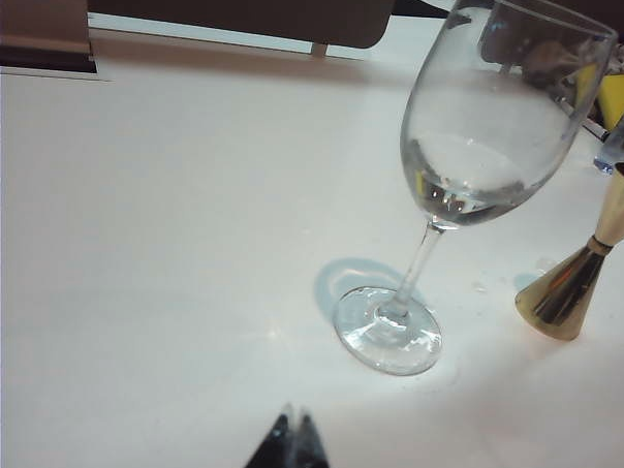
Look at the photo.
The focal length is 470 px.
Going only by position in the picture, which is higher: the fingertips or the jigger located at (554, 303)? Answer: the jigger located at (554, 303)
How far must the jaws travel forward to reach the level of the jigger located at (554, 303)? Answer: ~21.8 centimeters
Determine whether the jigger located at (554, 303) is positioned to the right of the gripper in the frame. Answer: yep
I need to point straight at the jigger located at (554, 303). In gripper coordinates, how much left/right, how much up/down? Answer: right by 16.4 centimeters, then down by 12.5 centimeters
